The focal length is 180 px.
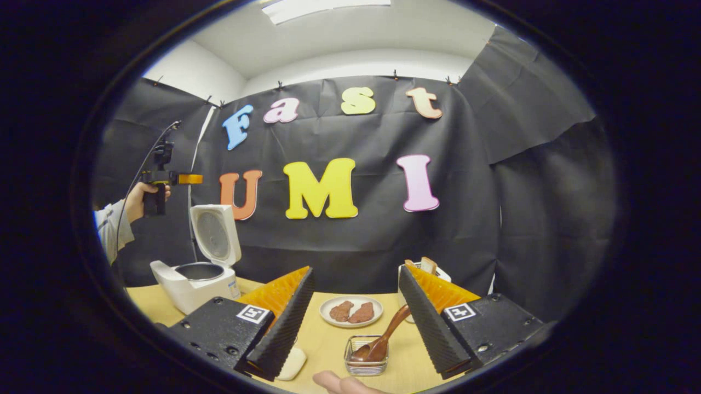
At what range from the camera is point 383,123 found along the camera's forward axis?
802 millimetres

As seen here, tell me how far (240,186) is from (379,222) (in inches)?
29.94

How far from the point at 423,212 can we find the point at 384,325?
55.6cm

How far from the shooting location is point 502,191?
64.4 cm

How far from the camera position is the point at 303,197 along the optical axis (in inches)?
31.64

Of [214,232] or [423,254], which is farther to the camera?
[423,254]

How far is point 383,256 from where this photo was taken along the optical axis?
74.5cm

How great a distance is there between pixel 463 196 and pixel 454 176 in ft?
0.40

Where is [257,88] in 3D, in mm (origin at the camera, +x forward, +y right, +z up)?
(1230, -969, 1281)

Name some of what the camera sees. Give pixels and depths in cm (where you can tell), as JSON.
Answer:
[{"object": "plate", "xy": [351, 311], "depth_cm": 46.3}, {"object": "rice cooker", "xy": [199, 274]}, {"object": "chopstick holder", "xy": [367, 370]}, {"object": "table", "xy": [323, 341]}]

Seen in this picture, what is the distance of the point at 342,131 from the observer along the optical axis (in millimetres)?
809

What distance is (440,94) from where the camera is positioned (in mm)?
801

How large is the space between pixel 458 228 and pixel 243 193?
110.4 centimetres

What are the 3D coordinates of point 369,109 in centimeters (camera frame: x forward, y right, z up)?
(81.4, 8.8, 54.1)

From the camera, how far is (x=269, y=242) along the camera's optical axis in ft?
2.58

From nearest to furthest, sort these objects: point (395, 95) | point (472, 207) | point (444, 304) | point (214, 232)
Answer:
1. point (444, 304)
2. point (214, 232)
3. point (472, 207)
4. point (395, 95)

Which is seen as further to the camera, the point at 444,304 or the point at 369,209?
the point at 369,209

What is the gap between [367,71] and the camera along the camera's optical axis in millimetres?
895
